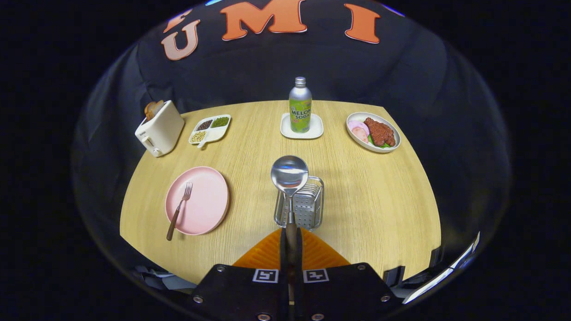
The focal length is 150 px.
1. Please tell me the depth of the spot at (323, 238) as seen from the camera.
26.0 cm
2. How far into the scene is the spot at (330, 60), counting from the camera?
47.4 cm
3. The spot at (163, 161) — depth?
45.6 cm
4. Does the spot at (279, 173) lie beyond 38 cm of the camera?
no
